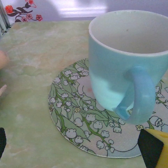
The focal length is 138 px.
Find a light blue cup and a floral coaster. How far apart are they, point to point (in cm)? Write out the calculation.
Light blue cup: pixel (131, 61), depth ≈ 10.4 cm
Floral coaster: pixel (73, 115), depth ≈ 18.6 cm
Gap in the image plane ≈ 7.3 cm
Depth gap = 18.6 - 10.4 = 8.2 cm
Total distance = √(gap in the image plane² + depth gap²) = √(7.3² + 8.2²) = 11.0 cm
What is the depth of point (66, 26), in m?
0.368
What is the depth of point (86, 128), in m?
0.172
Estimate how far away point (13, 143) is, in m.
0.169
